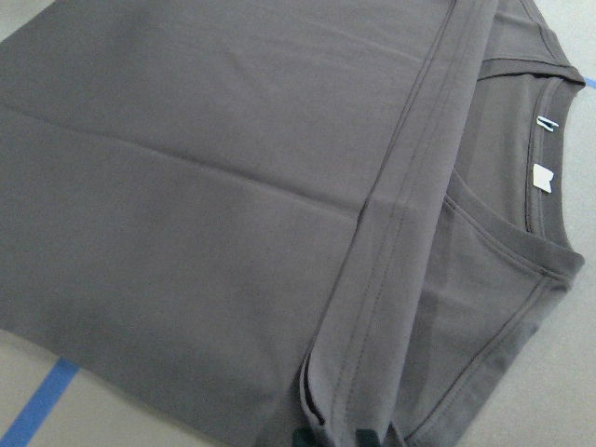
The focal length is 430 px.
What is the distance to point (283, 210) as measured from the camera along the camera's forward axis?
234 millimetres

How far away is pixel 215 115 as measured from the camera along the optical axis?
265 mm

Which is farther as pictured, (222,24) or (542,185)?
(222,24)

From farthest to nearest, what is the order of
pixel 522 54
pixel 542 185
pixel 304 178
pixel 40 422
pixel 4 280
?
pixel 522 54
pixel 542 185
pixel 304 178
pixel 4 280
pixel 40 422

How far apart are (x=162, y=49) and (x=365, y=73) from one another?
0.141m

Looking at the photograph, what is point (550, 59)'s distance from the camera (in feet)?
1.150

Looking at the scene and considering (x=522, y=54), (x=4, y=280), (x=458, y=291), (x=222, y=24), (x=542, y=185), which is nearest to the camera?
(x=4, y=280)

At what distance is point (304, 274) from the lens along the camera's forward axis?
0.707 ft

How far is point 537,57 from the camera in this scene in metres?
0.349

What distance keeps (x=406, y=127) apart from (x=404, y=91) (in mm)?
35

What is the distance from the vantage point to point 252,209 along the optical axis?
23.2 cm

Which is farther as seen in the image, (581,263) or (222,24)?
(222,24)

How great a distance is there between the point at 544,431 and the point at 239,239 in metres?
0.166

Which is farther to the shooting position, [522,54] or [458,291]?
[522,54]

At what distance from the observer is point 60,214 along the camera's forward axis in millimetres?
214

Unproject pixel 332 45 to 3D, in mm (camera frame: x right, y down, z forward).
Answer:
(25, -131, 320)

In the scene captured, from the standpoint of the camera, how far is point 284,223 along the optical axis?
230 mm

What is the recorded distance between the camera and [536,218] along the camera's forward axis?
255mm

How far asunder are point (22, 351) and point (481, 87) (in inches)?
12.79

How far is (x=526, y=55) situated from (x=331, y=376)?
31.1 centimetres

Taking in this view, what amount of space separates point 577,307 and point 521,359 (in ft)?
0.166

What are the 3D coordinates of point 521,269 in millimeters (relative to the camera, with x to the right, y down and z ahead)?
(121, 26, 234)

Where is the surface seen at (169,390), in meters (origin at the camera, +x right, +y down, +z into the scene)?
(-0.054, 0.071, 0.181)
